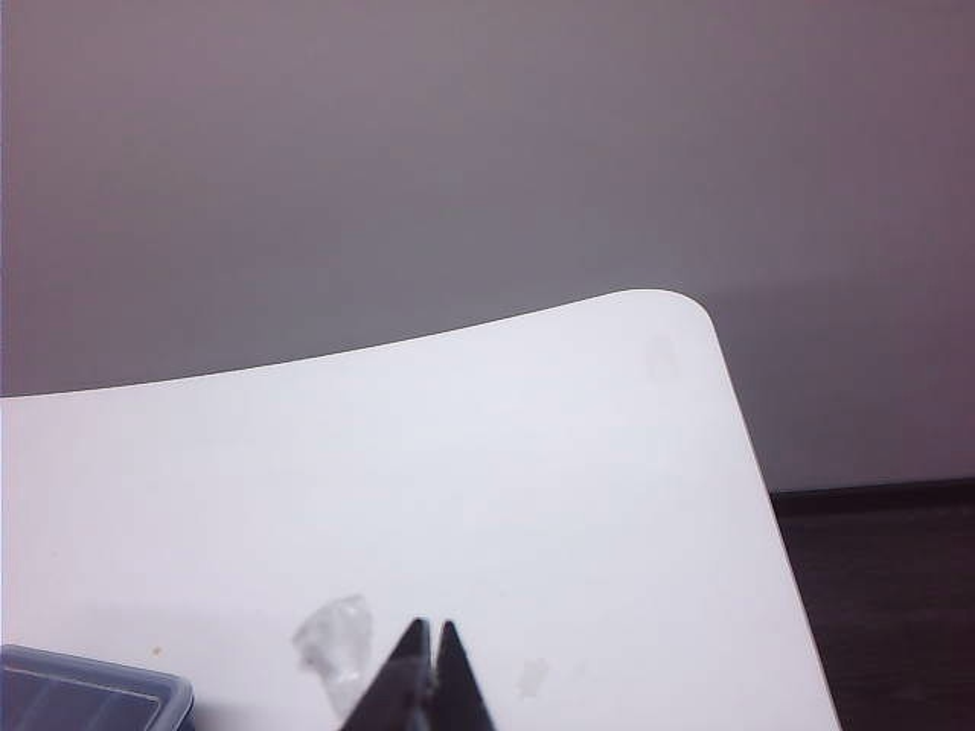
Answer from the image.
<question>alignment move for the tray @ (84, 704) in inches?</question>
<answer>Left by 6.3 in, down by 7.2 in</answer>
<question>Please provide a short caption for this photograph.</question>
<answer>Gripper over a white tabletop</answer>
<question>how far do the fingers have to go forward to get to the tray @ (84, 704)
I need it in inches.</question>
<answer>4.0 in</answer>
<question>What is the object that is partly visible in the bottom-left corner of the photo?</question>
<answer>A blue plastic container</answer>
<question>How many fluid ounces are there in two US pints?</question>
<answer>Two US pints contain 32 US fluid ounces.</answer>
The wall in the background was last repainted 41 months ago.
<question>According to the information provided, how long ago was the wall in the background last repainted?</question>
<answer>41 months ago</answer>
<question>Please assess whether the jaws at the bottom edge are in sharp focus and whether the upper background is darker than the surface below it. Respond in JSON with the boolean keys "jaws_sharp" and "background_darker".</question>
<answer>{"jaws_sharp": false, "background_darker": true}</answer>
